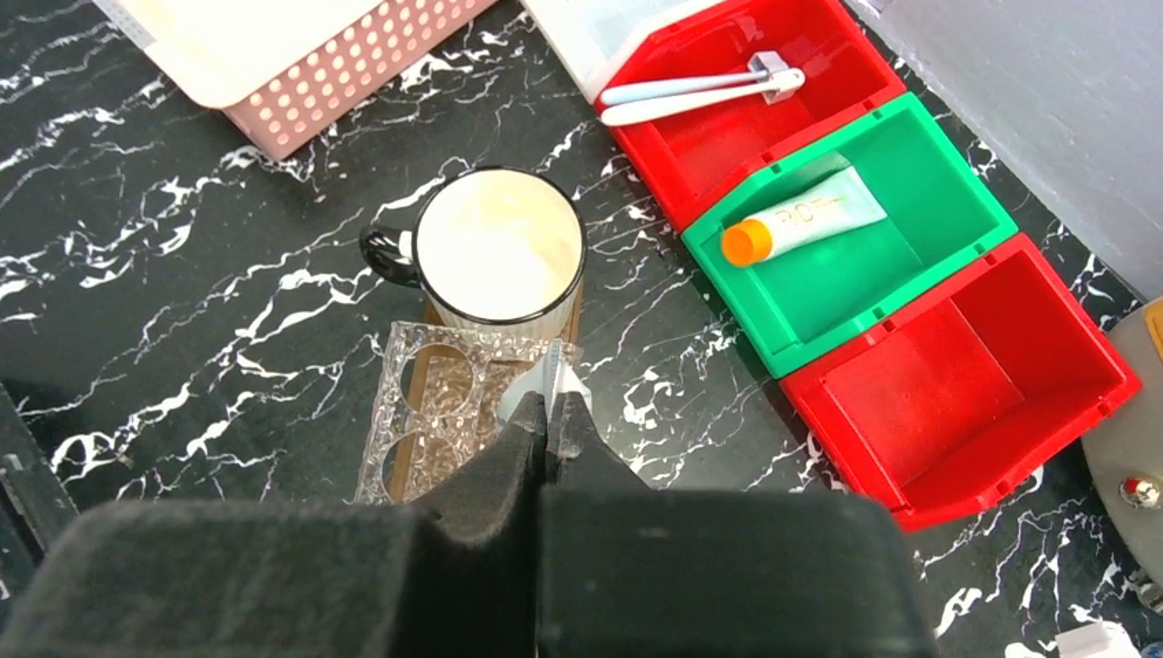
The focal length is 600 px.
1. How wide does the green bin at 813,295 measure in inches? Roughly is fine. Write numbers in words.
Five inches
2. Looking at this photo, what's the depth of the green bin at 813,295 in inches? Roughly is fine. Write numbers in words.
Seventeen inches
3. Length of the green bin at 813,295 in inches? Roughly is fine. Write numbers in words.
Seven inches
